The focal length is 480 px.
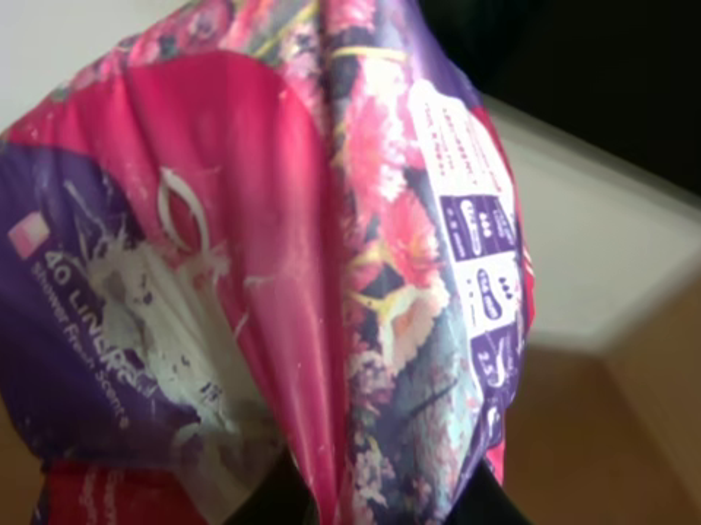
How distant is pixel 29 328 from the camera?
0.09m

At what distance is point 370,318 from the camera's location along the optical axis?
0.07 meters

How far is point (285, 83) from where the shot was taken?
82mm

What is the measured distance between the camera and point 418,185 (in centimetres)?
7.6

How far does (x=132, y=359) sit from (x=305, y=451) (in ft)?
0.12

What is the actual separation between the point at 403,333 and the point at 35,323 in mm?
67

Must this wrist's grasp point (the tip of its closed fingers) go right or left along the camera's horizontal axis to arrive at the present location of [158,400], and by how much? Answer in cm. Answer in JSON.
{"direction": "left", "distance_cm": 3.6}

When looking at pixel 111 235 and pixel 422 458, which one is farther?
pixel 111 235

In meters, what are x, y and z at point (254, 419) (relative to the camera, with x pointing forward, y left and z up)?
(0.077, 0.015, -0.025)

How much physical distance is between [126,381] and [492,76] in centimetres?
57.4

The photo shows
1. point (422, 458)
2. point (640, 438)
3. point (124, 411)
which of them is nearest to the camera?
point (422, 458)

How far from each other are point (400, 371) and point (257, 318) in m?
0.02

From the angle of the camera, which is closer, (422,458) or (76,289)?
(422,458)

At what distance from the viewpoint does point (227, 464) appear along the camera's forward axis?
8.0 centimetres

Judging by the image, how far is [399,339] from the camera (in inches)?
2.64

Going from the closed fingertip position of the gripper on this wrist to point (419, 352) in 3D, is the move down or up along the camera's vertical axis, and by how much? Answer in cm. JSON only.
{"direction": "up", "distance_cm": 2.1}

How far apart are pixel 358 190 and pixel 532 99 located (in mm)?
595

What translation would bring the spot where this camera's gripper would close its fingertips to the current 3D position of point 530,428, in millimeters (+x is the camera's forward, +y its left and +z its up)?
(687, -300, -245)

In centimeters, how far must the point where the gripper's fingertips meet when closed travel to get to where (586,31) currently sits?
60.8

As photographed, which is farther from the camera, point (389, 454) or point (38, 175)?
point (38, 175)

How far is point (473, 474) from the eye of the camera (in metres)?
0.07

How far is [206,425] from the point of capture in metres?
0.08

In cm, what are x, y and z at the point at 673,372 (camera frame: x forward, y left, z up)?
(91.3, -64.7, -22.0)

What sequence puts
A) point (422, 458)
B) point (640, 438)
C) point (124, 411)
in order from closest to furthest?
point (422, 458) → point (124, 411) → point (640, 438)

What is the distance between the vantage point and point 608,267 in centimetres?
85.5

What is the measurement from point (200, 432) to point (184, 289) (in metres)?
0.02

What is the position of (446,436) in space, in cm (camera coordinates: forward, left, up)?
(6.3, -1.3, -2.3)
